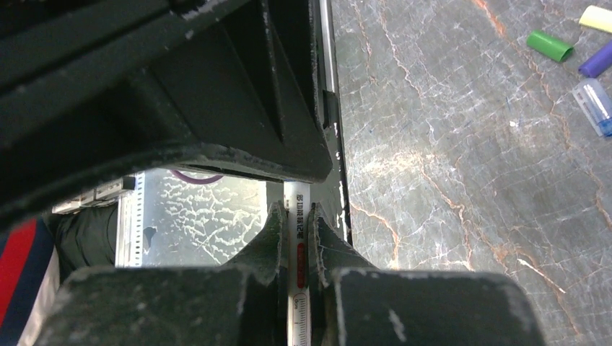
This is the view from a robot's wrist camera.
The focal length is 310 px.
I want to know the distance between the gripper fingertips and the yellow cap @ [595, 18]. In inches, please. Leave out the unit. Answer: 10.2
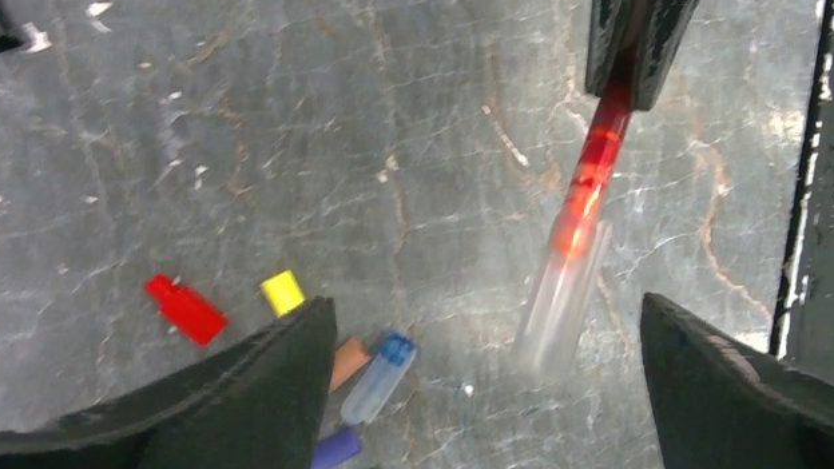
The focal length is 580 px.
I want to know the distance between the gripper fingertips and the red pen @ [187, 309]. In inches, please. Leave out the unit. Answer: 5.8
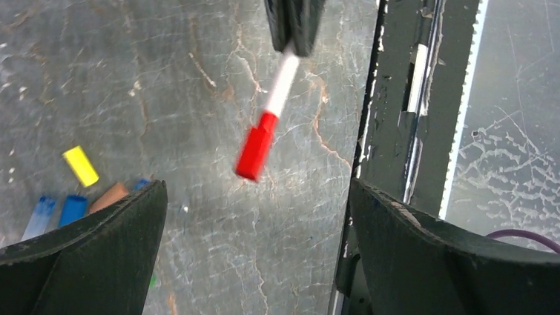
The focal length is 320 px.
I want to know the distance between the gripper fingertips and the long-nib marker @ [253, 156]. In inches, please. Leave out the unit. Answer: 0.6
